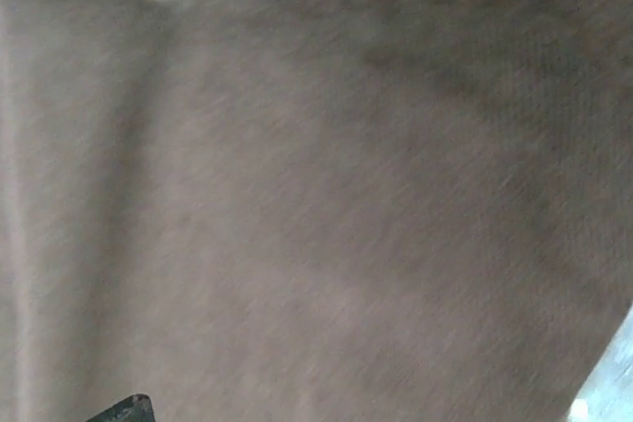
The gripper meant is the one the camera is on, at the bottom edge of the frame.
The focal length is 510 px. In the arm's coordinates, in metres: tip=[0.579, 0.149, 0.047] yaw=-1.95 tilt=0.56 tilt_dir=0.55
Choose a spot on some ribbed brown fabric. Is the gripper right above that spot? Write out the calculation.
Ribbed brown fabric: at (348, 204)
Spot straight below the gripper: (438, 379)
Error right in the image ~ -0.022 m
Error up in the image ~ 0.040 m
Image right, in the arm's axes = (cos(yaw), sin(yaw)) = (cos(-1.95), sin(-1.95)) = (-0.370, -0.929)
Image up, in the arm's axes = (-sin(yaw), cos(yaw)) = (0.929, -0.370)
Move = error right * image right + error up * image up = -0.022 * (-0.370, -0.929) + 0.040 * (0.929, -0.370) = (0.045, 0.006) m
Target = tip + move = (0.579, 0.149) + (0.045, 0.006) = (0.624, 0.155) m
Distance to move = sqrt(0.045**2 + 0.006**2) = 0.045 m
Lined up (within 0.02 m)? 0.045 >= 0.02, so no
